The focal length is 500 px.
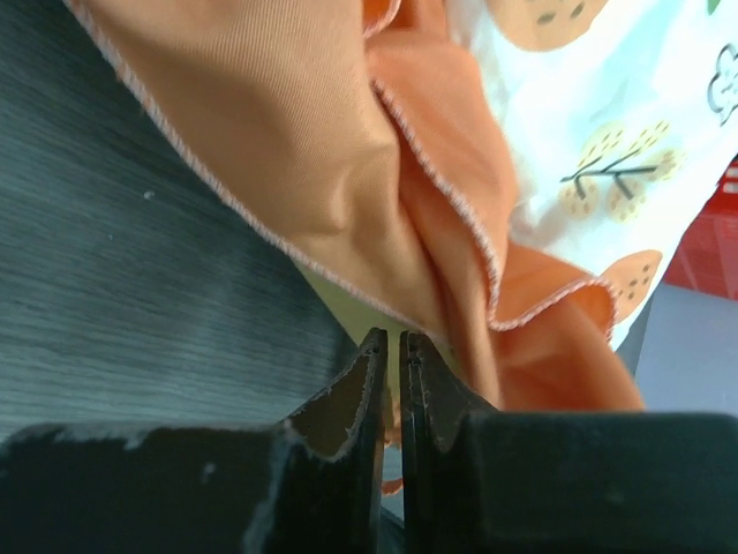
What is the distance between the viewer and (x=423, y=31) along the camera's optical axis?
0.105 metres

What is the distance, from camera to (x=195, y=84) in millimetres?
93

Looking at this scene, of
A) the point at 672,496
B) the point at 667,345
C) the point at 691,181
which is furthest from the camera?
the point at 667,345

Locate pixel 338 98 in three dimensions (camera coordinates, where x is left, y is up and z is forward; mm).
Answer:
(6, 33, 94)

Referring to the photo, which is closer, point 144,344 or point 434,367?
point 434,367

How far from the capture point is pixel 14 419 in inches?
6.17

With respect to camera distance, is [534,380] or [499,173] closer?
[499,173]

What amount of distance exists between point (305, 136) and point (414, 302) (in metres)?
0.056

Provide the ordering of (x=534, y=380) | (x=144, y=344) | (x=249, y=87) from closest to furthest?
(x=249, y=87), (x=534, y=380), (x=144, y=344)

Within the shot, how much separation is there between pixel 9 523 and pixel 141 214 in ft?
0.517

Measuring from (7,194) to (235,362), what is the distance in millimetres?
99

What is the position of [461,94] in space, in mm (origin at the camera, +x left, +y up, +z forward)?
(-21, 40, 109)

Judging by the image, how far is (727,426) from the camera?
32mm

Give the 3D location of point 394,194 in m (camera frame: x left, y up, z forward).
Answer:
(-0.006, 0.019, 0.114)

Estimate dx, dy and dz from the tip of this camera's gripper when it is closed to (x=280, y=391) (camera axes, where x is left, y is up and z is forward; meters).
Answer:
(0.049, -0.034, 0.083)

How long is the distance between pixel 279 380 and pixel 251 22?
17.4cm

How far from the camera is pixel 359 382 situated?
0.101 meters

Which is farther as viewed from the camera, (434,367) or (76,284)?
(76,284)

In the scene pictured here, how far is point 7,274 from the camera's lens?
150 millimetres

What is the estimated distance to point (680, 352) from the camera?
787 millimetres

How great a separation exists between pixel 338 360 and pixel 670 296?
779 mm

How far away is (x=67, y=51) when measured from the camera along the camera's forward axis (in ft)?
0.499

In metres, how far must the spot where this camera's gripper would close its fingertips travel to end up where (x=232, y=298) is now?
0.086

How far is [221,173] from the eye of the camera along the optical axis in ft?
0.355

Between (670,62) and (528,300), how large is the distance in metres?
0.080

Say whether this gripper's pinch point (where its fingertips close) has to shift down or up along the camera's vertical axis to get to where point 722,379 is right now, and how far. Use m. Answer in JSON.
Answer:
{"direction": "down", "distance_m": 0.143}

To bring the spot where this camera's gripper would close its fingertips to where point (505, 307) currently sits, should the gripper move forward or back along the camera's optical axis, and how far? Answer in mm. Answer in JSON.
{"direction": "back", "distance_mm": 21}
